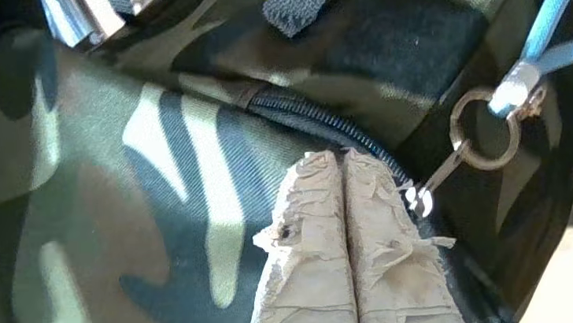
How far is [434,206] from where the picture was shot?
19.4cm

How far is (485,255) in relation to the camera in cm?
22.1

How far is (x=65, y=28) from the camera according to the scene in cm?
68.1

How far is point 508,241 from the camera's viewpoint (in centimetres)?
23.5

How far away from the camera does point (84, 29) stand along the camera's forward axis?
66.8 cm
